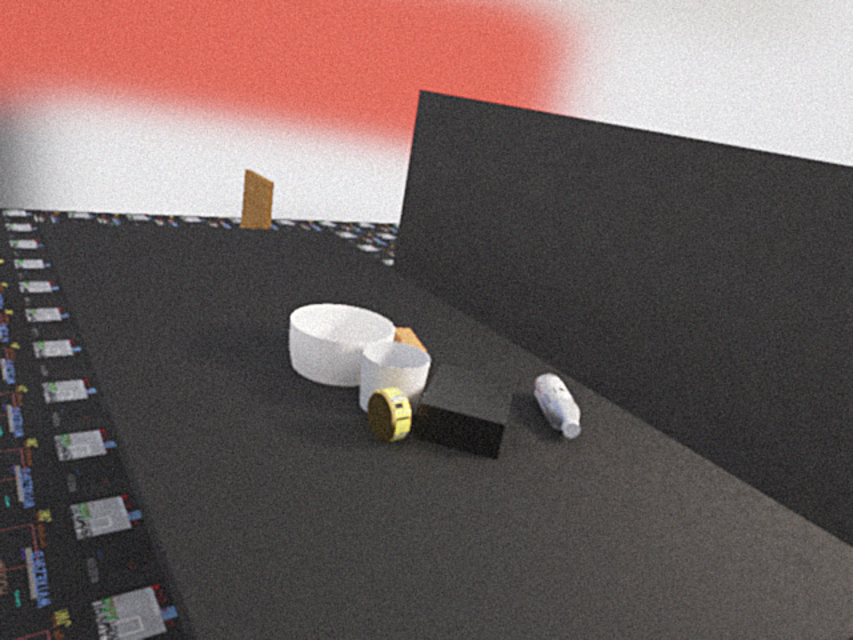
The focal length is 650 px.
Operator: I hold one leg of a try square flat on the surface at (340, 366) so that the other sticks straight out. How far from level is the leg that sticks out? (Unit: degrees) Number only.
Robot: 6
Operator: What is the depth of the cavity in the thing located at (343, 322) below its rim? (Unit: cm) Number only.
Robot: 9
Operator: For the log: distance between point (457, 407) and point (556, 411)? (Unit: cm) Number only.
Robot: 21
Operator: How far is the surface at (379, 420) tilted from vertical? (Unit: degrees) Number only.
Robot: 0
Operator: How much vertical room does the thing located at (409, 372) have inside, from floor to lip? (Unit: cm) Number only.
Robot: 10
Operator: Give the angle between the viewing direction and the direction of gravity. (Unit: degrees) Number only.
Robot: 71
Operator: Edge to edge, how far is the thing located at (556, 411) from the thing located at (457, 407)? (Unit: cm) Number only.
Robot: 6
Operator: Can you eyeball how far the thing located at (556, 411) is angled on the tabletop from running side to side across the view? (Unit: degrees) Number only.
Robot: 85
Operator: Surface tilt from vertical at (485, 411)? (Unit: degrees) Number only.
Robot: 89
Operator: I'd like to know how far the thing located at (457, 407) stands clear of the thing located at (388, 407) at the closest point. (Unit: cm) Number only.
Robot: 3
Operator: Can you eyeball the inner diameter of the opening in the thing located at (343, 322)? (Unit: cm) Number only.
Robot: 20
